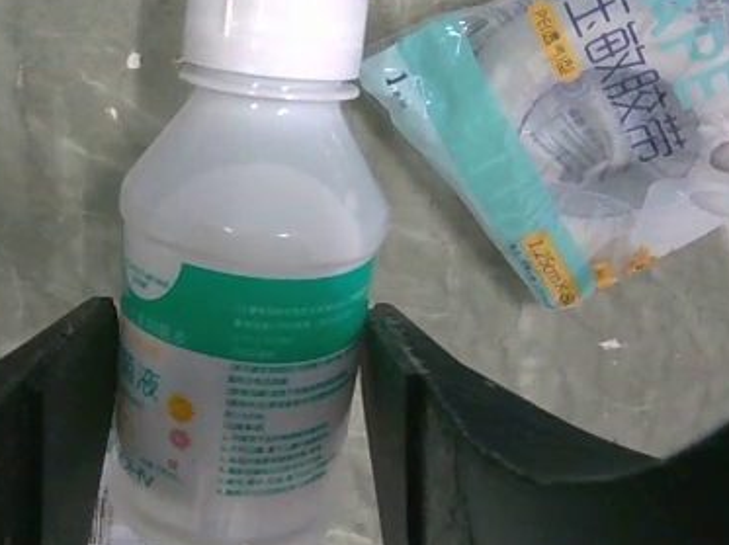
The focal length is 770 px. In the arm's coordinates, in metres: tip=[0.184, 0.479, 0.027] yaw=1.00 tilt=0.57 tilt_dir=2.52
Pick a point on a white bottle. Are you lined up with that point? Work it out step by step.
White bottle: pixel (251, 206)
Where the gripper would land: (252, 305)
Error right in the picture ~ 0.000 m
Error up in the picture ~ 0.028 m
Picture right, in the arm's axes = (cos(yaw), sin(yaw)) = (cos(1.00), sin(1.00)) = (0.540, 0.841)
Picture up, in the arm's axes = (-sin(yaw), cos(yaw)) = (-0.841, 0.540)
Move = error right * picture right + error up * picture up = 0.000 * (0.540, 0.841) + 0.028 * (-0.841, 0.540) = (-0.024, 0.015) m
New position = tip + move = (0.184, 0.479) + (-0.024, 0.015) = (0.160, 0.494) m
Length of the move = sqrt((-0.024)**2 + 0.015**2) = 0.028 m
Lined up (within 0.02 m)? 0.028 >= 0.02, so no
